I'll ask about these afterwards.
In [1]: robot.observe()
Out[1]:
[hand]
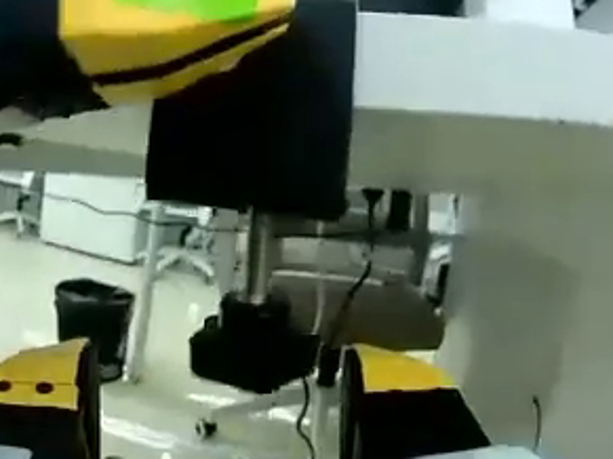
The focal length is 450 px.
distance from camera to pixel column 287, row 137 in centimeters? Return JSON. {"result_cm": 9.7}
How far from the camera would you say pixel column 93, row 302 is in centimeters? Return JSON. {"result_cm": 120.2}
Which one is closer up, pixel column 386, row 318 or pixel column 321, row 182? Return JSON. {"result": "pixel column 321, row 182"}
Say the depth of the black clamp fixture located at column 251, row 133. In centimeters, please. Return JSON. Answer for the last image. {"result_cm": 9.8}
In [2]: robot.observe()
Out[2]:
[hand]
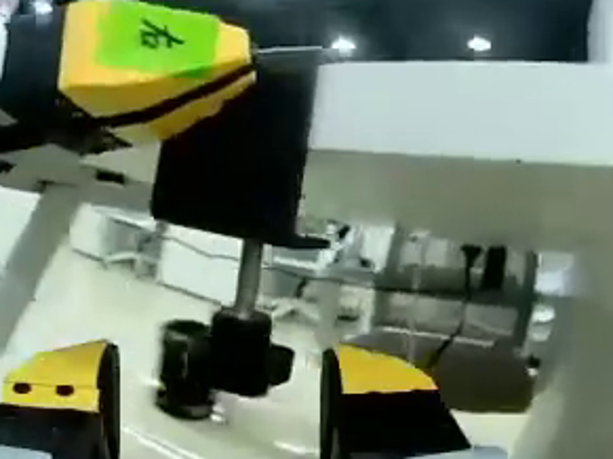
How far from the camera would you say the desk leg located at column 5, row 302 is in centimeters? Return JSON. {"result_cm": 49.7}
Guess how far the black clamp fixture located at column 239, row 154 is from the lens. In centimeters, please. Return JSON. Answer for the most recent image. {"result_cm": 11.9}
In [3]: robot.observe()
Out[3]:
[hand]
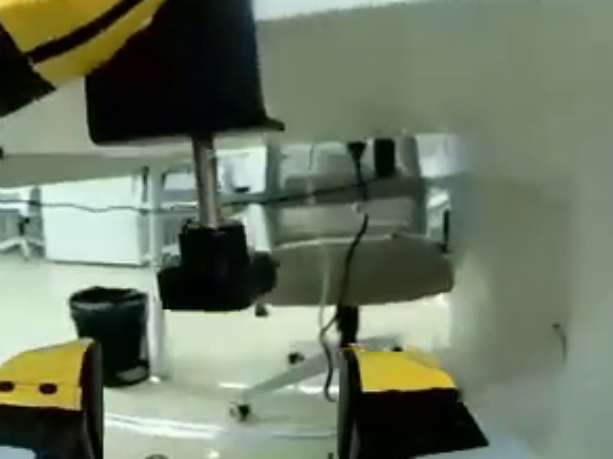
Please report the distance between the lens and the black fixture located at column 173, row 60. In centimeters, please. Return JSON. {"result_cm": 10.1}
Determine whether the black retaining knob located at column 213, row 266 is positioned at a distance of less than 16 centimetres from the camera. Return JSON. {"result": true}
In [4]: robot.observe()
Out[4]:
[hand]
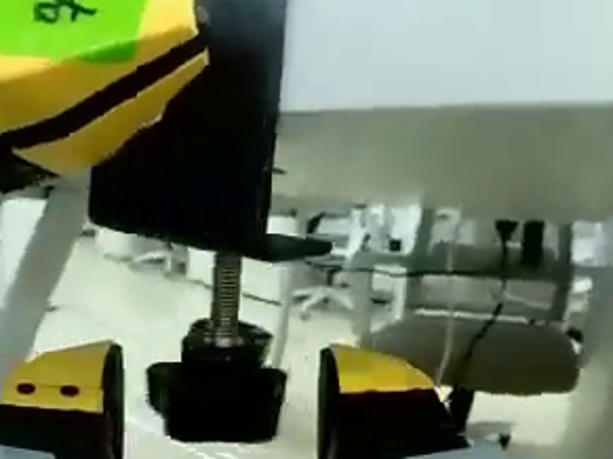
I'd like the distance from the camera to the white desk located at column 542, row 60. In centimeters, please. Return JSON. {"result_cm": 5.7}
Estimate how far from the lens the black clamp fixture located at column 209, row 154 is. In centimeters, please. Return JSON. {"result_cm": 8.0}
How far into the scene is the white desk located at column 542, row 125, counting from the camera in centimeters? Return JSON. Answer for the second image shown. {"result_cm": 9.1}
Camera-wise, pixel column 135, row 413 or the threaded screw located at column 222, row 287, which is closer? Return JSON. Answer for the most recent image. {"result": "threaded screw located at column 222, row 287"}
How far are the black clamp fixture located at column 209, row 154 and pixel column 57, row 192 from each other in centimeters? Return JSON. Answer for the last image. {"result_cm": 50.8}
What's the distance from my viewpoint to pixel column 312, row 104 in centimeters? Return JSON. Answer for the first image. {"result_cm": 9.6}
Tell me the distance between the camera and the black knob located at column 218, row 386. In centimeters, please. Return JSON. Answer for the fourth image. {"result_cm": 9.5}
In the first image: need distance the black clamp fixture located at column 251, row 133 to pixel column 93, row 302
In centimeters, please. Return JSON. {"result_cm": 128.3}
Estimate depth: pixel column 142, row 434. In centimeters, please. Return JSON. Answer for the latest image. {"result_cm": 113.1}
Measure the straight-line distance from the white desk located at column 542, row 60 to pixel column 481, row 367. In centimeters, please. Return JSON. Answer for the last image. {"result_cm": 84.3}
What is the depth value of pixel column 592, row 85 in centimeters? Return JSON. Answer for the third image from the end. {"result_cm": 8.5}
